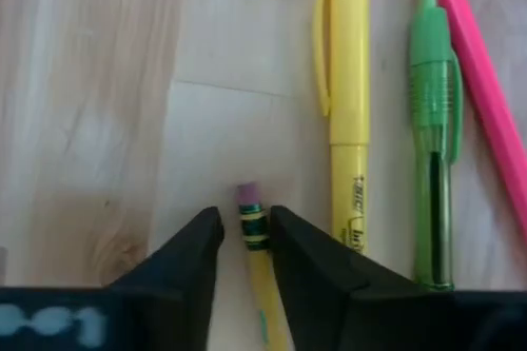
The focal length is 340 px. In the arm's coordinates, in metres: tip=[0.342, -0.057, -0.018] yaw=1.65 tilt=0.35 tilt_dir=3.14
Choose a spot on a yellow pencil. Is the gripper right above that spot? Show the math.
Yellow pencil: at (254, 261)
Going straight down, the gripper lands at: (244, 224)
Gap right in the image ≈ 0.002 m
Gap up in the image ≈ -0.009 m
Image right, in the arm's axes = (cos(yaw), sin(yaw)) = (cos(1.65), sin(1.65)) = (-0.079, 0.997)
Image up, in the arm's axes = (-sin(yaw), cos(yaw)) = (-0.997, -0.079)
Move = gap right × image right + gap up × image up = 0.002 × (-0.079, 0.997) + (-0.009) × (-0.997, -0.079) = (0.009, 0.003) m
Goal = tip + move = (0.342, -0.057) + (0.009, 0.003) = (0.351, -0.054) m
Distance to move = √(0.009² + 0.003²) = 0.009 m
Lined up (within 0.02 m)? 0.009 < 0.02, so yes
